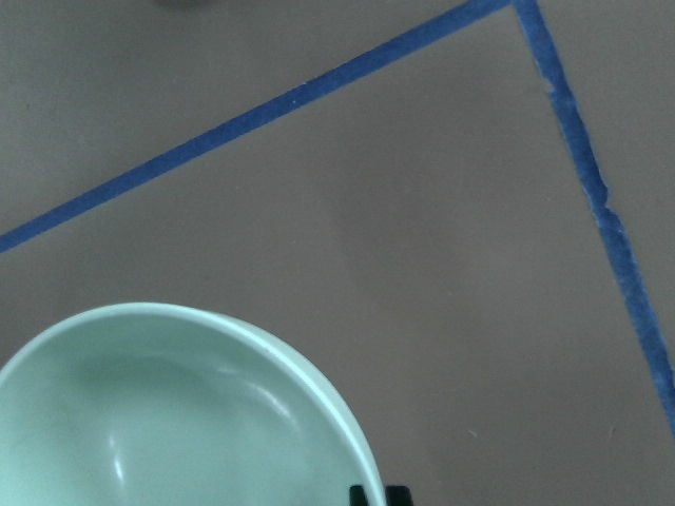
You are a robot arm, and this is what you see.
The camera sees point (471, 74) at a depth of 225 mm.
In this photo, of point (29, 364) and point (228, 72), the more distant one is point (228, 72).
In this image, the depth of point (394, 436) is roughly 257 mm.
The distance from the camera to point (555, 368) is 233 mm.
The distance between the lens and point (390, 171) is 240 mm.
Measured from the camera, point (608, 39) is 209 mm away.
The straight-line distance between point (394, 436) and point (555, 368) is 88 mm.
